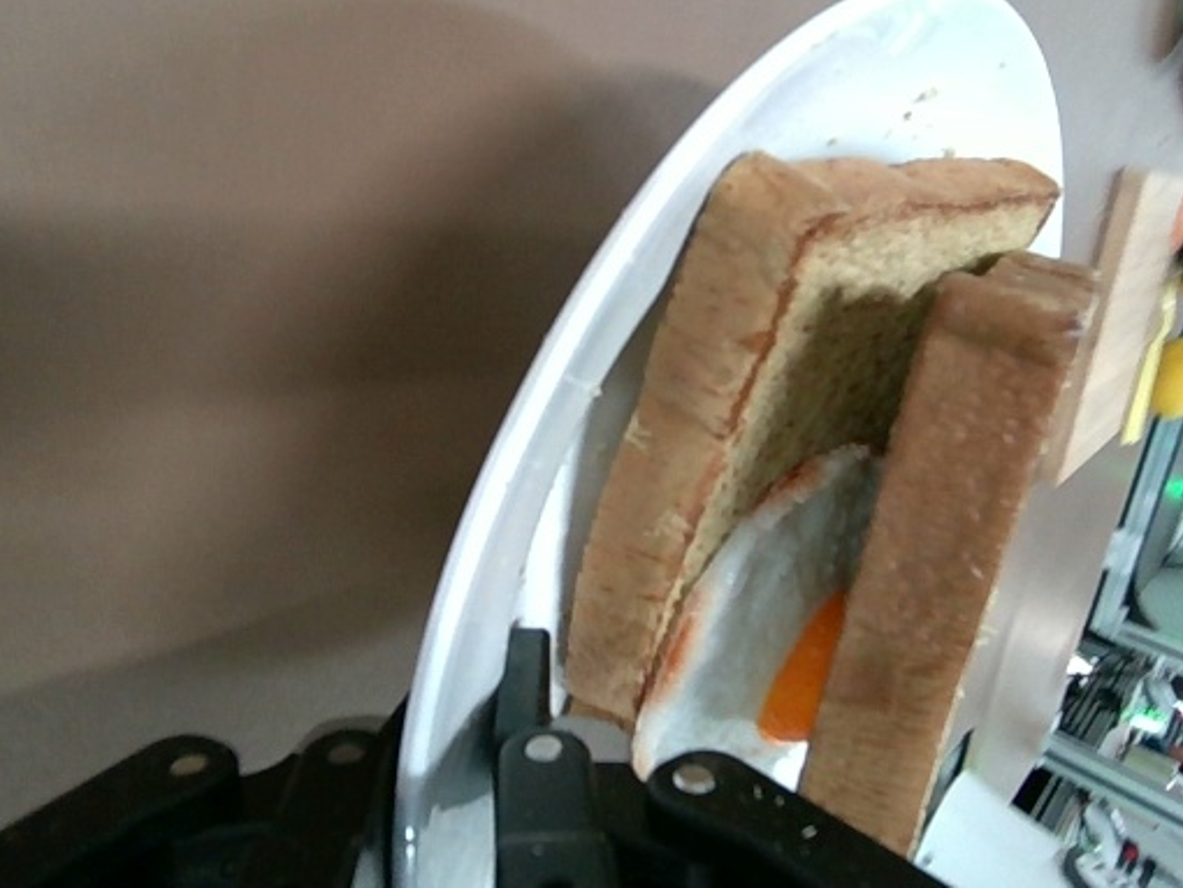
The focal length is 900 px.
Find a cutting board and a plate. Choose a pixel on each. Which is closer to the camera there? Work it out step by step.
Cutting board: pixel (1151, 209), depth ≈ 69.1 cm
Plate: pixel (924, 66), depth ≈ 16.9 cm
Comparison: 16.9 < 69.1
Closer to the camera: plate
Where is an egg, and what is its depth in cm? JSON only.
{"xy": [745, 666], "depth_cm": 16.3}
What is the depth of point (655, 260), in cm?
12.3
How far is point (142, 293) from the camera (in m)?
0.130
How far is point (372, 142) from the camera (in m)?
0.154
